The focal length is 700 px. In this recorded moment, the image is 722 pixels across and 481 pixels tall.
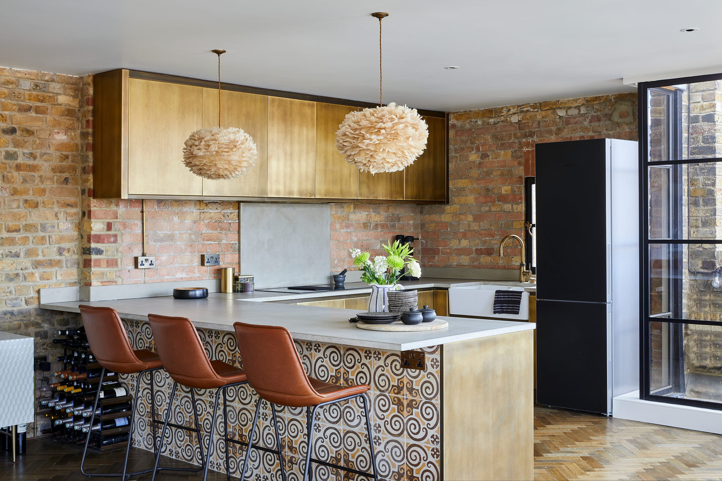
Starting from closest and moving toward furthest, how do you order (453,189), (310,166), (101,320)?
(101,320) → (310,166) → (453,189)

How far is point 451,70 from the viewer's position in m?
5.27

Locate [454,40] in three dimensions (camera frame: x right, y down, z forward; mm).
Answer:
(581, -1242, 4367)

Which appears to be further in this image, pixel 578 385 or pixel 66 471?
pixel 578 385

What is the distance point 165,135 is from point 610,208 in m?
3.40

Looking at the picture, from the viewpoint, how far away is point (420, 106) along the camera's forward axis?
6984mm

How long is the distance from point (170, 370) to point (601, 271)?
3306mm

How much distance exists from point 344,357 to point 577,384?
2.50 meters

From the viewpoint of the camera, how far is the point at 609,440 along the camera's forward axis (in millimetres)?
4758

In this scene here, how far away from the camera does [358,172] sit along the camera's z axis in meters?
6.66

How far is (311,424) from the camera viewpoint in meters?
3.16

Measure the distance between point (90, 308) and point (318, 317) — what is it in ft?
4.34

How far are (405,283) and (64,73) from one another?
3.47 meters

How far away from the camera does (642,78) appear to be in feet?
17.8

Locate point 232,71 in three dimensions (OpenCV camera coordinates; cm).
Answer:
(-95, -125, 521)

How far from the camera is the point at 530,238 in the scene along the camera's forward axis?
22.5 ft

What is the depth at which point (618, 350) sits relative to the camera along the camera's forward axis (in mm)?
5402

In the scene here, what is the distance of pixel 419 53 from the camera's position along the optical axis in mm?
4734

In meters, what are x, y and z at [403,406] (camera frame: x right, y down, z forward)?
(0.21, 0.82, 3.47)

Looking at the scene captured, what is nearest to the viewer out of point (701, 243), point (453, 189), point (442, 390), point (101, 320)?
point (442, 390)

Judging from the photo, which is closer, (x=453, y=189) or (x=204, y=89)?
(x=204, y=89)

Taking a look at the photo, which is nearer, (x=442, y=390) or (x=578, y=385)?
(x=442, y=390)

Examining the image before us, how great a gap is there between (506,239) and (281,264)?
2212mm
